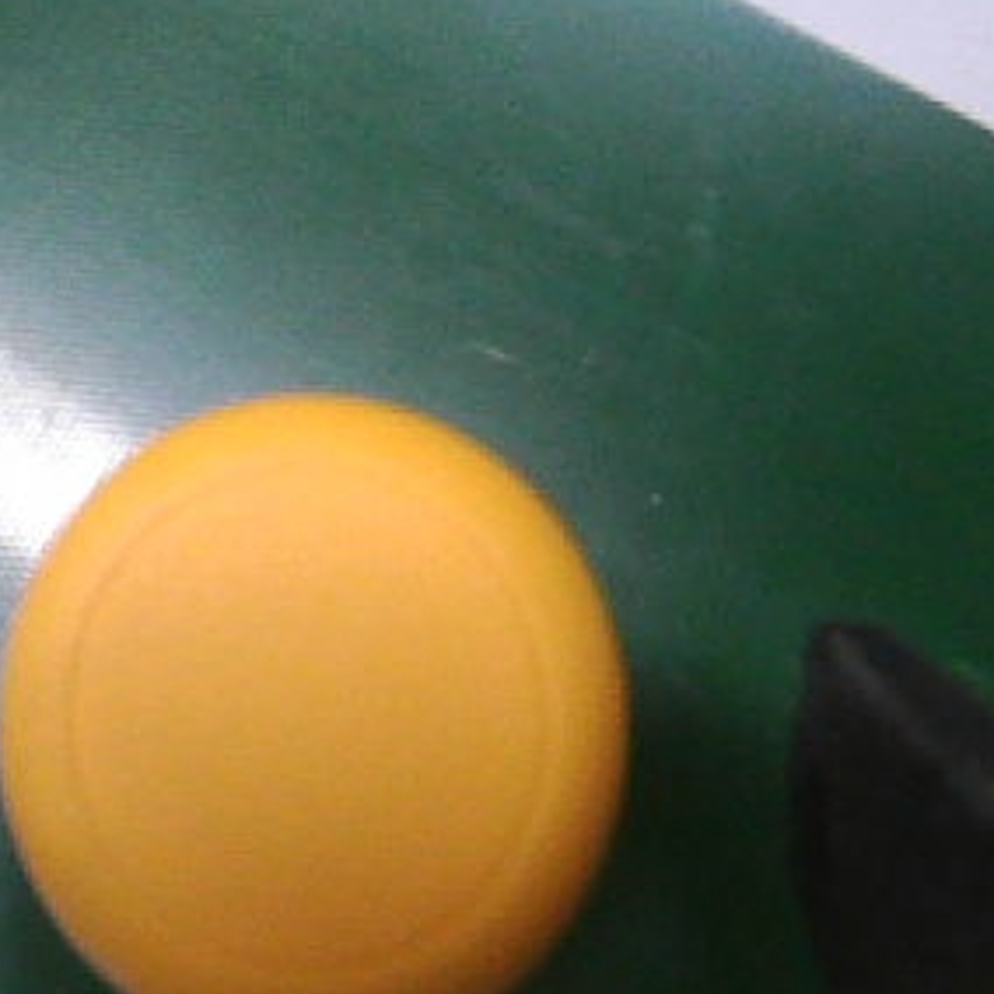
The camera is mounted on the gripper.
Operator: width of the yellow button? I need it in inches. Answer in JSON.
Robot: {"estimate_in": 1.7}
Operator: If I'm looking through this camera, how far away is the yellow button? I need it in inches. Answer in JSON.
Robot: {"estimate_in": 4.4}
